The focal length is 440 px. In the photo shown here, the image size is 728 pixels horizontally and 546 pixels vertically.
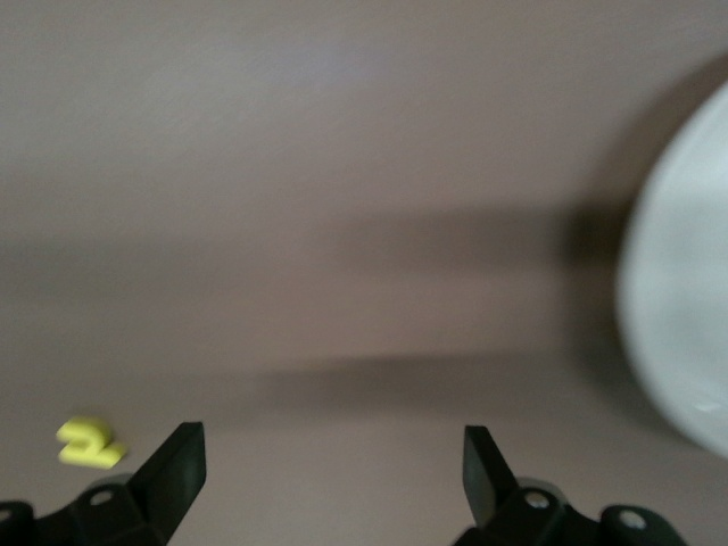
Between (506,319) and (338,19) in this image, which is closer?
(338,19)

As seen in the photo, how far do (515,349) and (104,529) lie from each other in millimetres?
186

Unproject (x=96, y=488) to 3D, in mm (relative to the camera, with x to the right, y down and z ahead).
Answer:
(-67, 53, 107)

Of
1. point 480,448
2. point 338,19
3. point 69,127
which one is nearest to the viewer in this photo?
point 480,448

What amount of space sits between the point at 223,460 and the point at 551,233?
0.720 feet

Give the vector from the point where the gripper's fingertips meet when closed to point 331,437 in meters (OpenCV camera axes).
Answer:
(-0.009, 0.031, 0.082)

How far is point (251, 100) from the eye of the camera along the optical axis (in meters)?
0.20

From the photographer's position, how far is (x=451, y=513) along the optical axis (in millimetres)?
252

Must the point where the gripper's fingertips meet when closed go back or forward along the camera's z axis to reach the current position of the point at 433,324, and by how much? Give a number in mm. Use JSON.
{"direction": "forward", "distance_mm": 60}

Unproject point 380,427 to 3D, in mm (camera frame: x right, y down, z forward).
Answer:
(7, 84, 242)

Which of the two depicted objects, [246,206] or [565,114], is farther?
[246,206]

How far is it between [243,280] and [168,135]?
79mm

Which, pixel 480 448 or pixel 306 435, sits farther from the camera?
pixel 306 435

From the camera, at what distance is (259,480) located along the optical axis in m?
0.26

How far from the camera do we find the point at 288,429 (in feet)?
0.81

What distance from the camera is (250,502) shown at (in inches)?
10.35

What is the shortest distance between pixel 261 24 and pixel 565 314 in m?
0.20

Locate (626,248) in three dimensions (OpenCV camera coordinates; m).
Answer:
(0.121, -0.012, 0.205)

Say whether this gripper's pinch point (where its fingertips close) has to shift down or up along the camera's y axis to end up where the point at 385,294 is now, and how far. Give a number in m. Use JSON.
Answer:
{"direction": "up", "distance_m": 0.050}

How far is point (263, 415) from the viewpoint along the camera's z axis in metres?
0.25

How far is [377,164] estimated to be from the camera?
20.7 cm

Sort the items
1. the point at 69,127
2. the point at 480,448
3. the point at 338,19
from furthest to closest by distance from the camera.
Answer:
the point at 69,127
the point at 338,19
the point at 480,448

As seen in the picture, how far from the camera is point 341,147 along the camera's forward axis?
0.21 m

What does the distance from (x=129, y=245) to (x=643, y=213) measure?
244 millimetres

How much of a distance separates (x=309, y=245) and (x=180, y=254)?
2.70 inches

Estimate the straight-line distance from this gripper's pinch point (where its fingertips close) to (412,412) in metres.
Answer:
0.08

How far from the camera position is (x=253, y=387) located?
0.796 ft
